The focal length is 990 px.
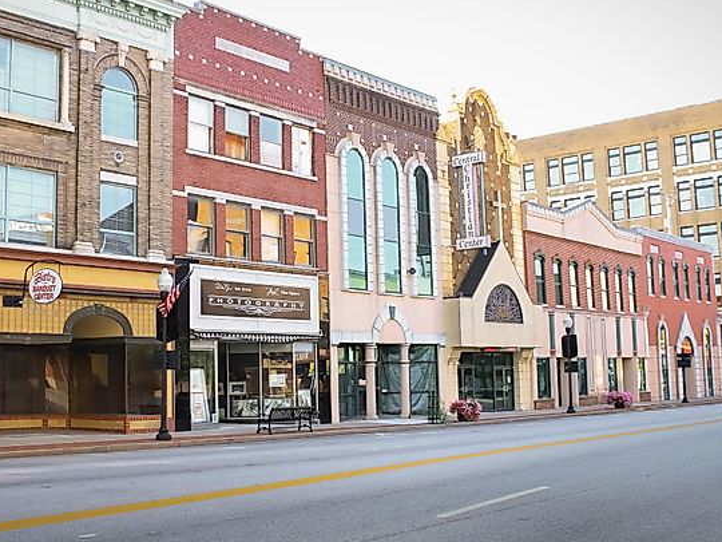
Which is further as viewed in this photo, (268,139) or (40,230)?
(268,139)

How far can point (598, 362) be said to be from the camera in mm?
53757

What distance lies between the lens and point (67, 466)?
56.3 ft

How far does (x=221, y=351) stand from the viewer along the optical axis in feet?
108

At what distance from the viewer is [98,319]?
28.5 meters

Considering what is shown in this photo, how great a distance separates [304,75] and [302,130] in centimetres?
201

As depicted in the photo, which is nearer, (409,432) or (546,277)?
(409,432)

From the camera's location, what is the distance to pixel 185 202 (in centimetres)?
3085

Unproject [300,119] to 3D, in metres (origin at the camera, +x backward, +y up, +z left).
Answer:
(-35.71, 5.46, 2.20)

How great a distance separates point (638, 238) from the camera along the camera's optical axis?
60012mm

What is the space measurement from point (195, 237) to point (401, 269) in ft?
35.9

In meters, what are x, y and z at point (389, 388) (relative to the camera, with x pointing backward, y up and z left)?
(-39.57, -4.65, -1.12)

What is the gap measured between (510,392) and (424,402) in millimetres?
6448

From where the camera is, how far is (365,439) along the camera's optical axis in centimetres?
2631

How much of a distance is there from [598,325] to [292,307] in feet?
82.4

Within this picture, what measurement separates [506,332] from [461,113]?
9769 millimetres

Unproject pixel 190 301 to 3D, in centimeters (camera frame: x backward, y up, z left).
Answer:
(-2998, -94, 518)

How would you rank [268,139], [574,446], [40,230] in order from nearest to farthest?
[574,446], [40,230], [268,139]

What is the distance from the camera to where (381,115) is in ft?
130

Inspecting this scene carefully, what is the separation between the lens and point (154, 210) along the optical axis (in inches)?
1163

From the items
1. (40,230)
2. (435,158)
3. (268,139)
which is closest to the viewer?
(40,230)

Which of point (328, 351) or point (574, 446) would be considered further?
point (328, 351)

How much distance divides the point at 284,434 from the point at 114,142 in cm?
983
